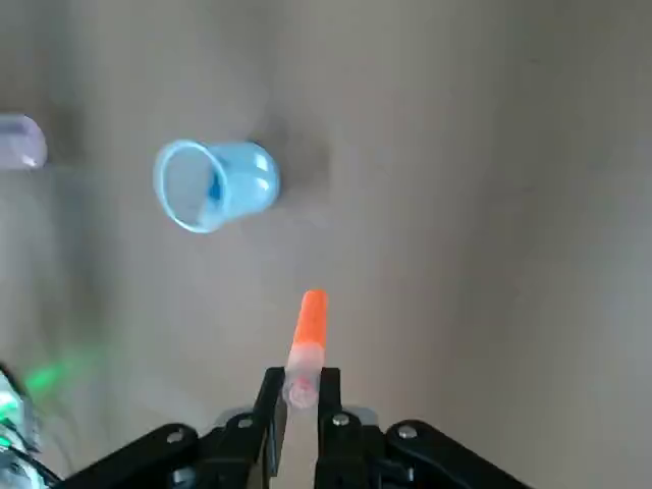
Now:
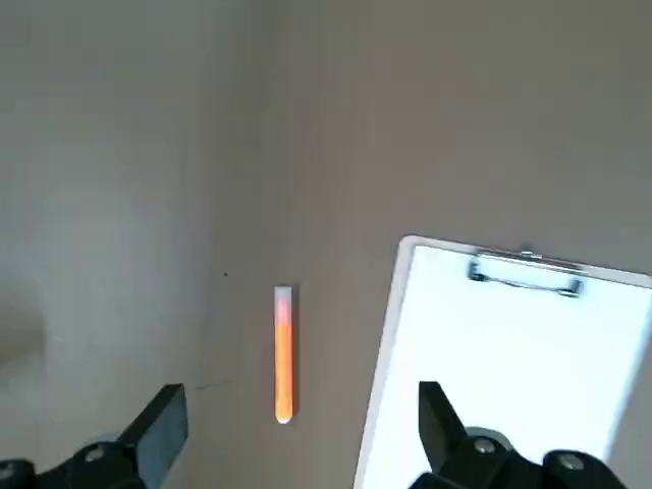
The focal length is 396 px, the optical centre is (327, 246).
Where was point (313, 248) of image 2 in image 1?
out of view
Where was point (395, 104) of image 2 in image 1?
out of view
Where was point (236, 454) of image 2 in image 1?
[525, 274]
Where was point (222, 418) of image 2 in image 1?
[511, 233]
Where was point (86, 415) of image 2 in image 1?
[363, 232]
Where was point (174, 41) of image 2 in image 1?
out of view
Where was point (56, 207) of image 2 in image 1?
[341, 16]
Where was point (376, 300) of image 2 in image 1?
out of view
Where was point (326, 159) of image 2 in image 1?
out of view
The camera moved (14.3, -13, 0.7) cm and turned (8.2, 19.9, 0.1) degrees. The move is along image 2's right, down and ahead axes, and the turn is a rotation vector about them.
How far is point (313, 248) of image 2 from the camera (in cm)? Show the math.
In image 1: out of view, so can't triangulate
Depth ≈ 36.8 cm
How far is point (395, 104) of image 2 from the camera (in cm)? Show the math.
In image 1: out of view, so can't triangulate
Depth ≈ 34.6 cm
